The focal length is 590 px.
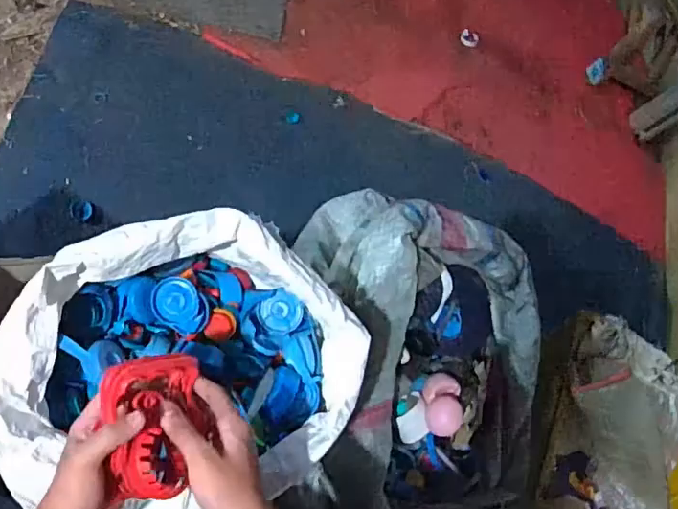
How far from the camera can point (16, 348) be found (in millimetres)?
492

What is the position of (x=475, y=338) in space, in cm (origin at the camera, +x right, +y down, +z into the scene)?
(32.4, 18.1, 133.8)

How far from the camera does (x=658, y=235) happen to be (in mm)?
2225

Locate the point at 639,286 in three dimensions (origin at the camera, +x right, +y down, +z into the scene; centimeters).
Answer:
(121.8, 8.0, 211.1)

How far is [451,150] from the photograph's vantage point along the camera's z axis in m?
1.942

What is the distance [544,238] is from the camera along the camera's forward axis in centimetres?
198.1

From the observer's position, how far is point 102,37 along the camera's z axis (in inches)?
61.05

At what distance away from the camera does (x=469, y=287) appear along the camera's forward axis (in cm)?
143.3

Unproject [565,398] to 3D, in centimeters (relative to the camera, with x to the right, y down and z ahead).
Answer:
(49.1, 27.2, 114.6)

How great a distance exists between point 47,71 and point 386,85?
1088mm

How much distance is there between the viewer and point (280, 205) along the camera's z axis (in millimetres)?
1629

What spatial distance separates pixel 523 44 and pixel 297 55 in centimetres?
113.7

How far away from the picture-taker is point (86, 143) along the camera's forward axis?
144.5 cm

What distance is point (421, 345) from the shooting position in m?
0.925
